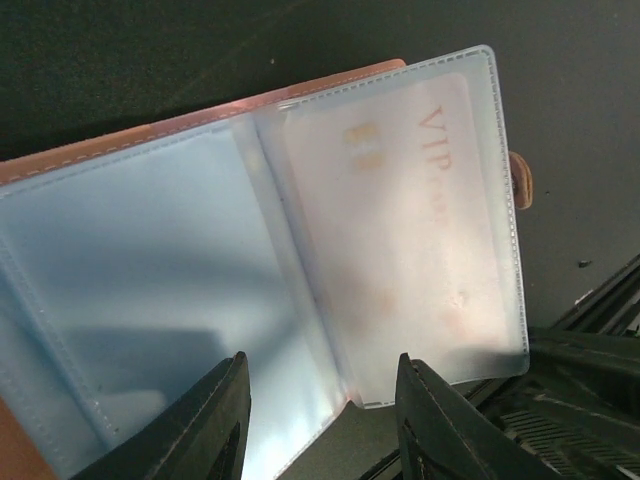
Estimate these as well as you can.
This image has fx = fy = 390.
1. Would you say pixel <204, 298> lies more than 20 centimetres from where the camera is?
No.
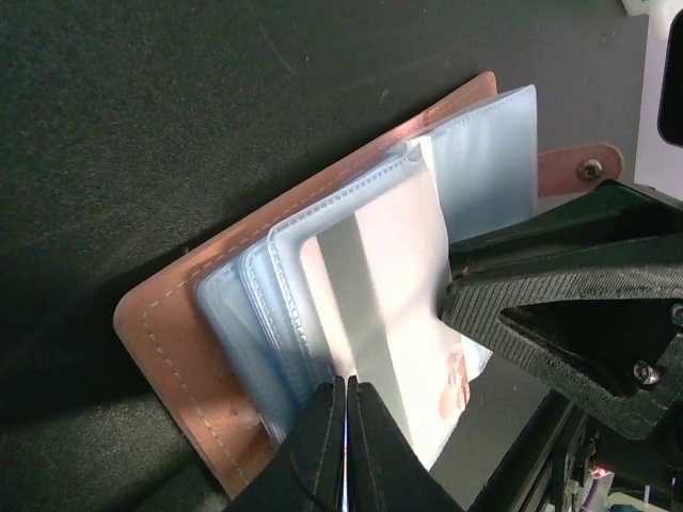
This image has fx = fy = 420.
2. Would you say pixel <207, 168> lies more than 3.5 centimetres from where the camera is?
Yes.
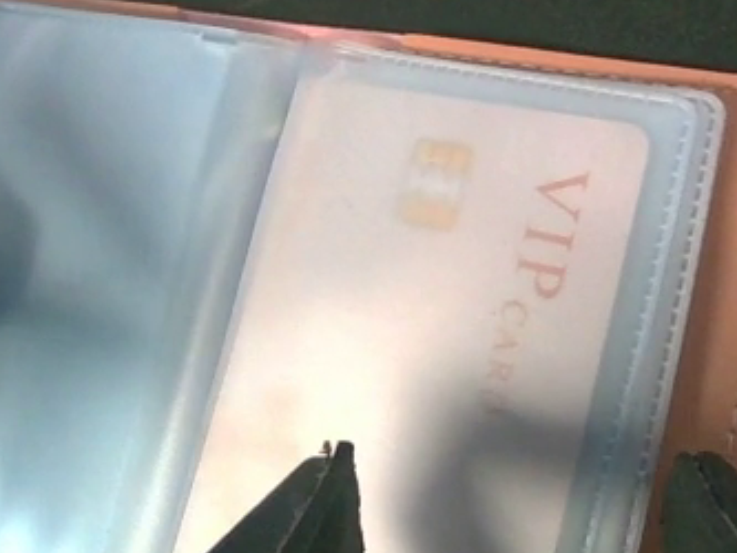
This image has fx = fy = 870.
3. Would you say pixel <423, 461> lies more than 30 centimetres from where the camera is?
No.
